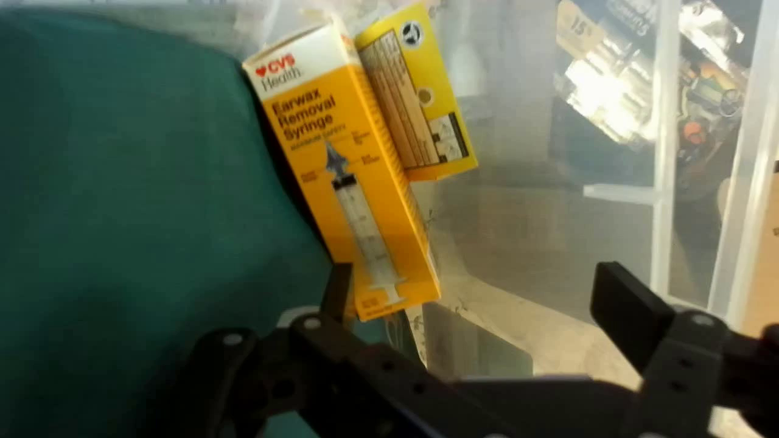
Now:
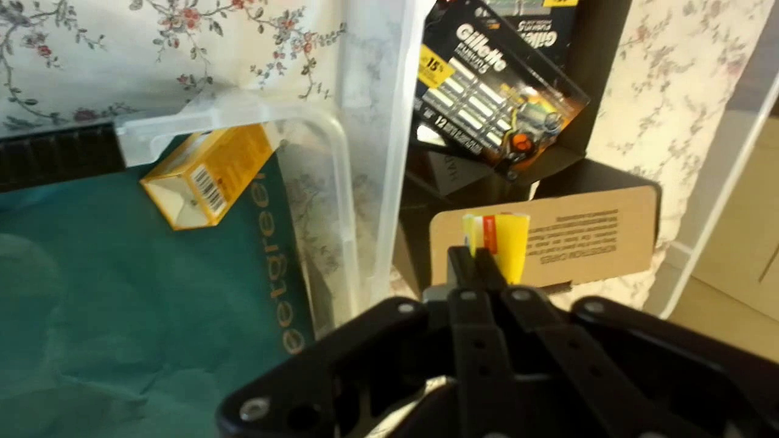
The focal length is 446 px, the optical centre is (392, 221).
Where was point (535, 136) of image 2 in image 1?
[711, 124]
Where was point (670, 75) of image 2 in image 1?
out of view
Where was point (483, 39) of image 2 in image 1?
out of view
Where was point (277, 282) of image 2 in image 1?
hidden
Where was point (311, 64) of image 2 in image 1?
hidden
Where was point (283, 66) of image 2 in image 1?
hidden
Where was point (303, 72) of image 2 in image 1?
hidden
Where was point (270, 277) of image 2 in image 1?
hidden
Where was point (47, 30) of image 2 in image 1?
out of view
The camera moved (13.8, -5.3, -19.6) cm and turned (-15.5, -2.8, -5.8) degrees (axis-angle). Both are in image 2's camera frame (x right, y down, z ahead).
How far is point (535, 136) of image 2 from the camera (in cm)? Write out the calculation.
In image 1: (711, 124)
Lens distortion: small
With the camera's turn undone = (711, 124) rotated by (15.5, 2.8, 5.8) degrees = (794, 20)
Disparity in x = 794 - 535 = 259 px
Pixels from centre = 794 - 392 = 402 px
Depth = (focal length * move right - pixels from centre * move ahead) / disparity = (446 * 13.8 - 402 * (-19.6)) / 259 = (6154.8 - (-7879.2)) / 259 = 14034 / 259 = 54.2 cm
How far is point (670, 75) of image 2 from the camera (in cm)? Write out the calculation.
In image 1: out of view, so can't triangulate
Estimated depth: about 69.9 cm
